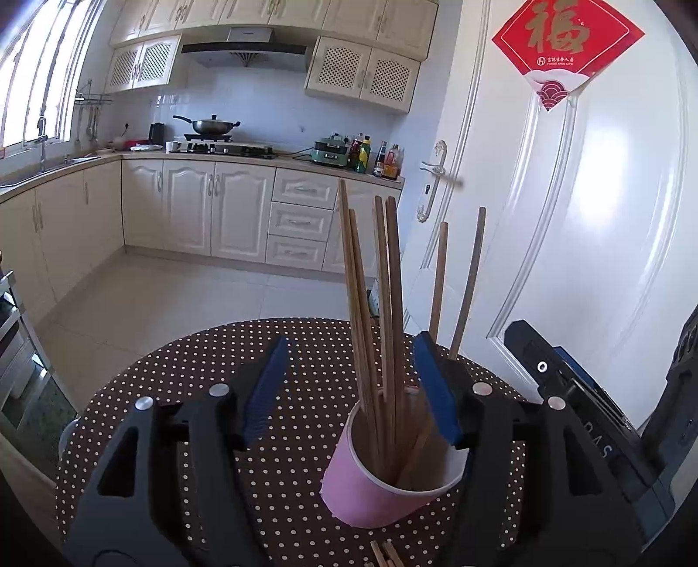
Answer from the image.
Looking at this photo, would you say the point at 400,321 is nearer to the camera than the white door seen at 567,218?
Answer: yes
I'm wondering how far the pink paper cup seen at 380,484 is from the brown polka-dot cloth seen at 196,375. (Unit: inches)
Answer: It comes to 9.0 inches.
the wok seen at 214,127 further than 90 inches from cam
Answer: no
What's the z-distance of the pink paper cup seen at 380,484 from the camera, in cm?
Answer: Roughly 10.2 centimeters.
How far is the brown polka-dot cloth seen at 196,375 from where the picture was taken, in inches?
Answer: Its depth is about 9.5 inches.
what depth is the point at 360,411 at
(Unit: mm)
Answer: I'd say 145 millimeters.
